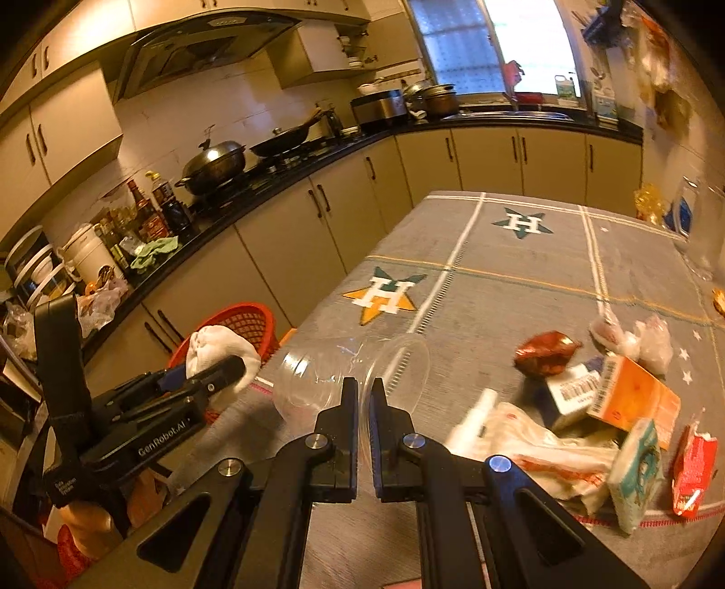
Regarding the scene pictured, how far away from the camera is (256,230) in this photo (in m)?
0.90

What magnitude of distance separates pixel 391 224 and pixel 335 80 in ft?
4.32

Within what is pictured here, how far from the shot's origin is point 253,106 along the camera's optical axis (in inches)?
47.24

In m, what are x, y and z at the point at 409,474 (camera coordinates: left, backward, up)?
(-0.015, -0.069, -0.046)

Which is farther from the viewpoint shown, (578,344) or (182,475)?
(182,475)

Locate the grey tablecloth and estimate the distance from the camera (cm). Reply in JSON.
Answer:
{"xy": [498, 281], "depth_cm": 31.0}

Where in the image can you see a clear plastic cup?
[349,373]

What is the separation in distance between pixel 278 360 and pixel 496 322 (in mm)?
246

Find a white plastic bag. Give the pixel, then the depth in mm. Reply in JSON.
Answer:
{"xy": [552, 458], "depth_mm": 123}

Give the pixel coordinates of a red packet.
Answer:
(693, 466)

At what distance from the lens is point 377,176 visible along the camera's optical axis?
1375 mm

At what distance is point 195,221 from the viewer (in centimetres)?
90.3

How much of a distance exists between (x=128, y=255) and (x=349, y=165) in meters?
1.03

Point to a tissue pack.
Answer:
(639, 475)

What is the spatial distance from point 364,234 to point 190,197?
90.1 centimetres

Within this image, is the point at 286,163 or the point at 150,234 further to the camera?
the point at 286,163

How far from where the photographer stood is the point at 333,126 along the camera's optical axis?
4.953ft

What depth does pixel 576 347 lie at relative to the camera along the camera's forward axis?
0.15 meters

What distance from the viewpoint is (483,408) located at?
187mm

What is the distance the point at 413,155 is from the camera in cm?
144.5

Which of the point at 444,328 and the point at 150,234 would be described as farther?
the point at 150,234

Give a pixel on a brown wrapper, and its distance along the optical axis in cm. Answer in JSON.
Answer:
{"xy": [546, 354], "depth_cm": 16.1}

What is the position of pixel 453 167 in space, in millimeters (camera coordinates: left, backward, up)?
(-548, -1361, 824)
